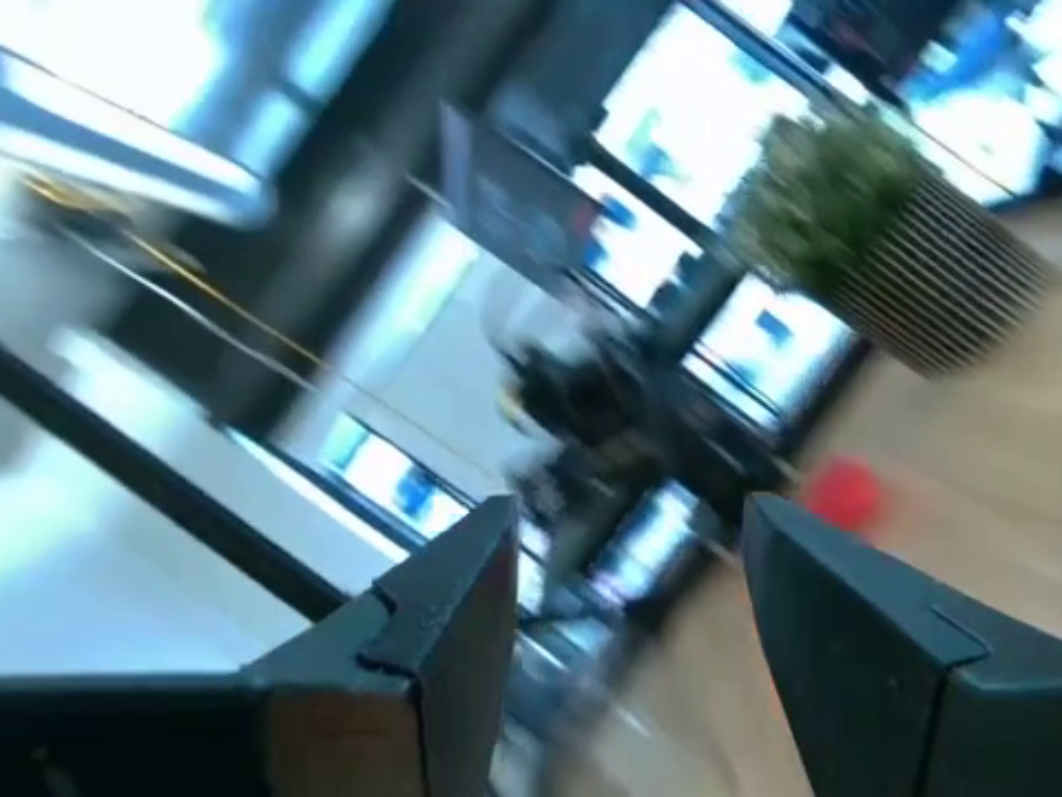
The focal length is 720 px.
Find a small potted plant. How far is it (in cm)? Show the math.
Location: (859, 233)
Edges: (762, 154), (1003, 335)
Span in pixels = √((1003 − 762)² + (335 − 154)²) = 301 px
Actual span ≈ 22.7 cm
Distance = focal length × actual span ÷ span in pixels = 720 × 22.7 ÷ 301 = 54.3 cm
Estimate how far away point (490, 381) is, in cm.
364.1
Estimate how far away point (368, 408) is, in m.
3.692
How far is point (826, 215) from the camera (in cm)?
52.4
